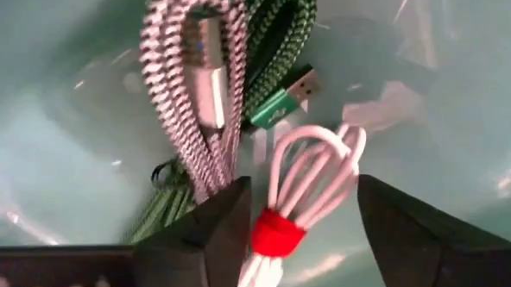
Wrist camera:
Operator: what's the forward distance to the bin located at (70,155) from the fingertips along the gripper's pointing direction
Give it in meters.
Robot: Something like 0.014 meters.
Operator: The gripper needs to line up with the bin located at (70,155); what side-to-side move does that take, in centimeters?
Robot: Roughly 10.2 centimeters to the left for the bin located at (70,155).
